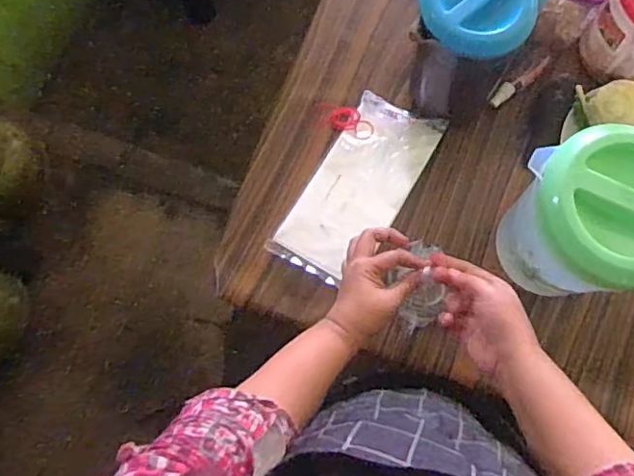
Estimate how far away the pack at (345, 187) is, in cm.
77.2
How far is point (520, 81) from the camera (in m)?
0.808
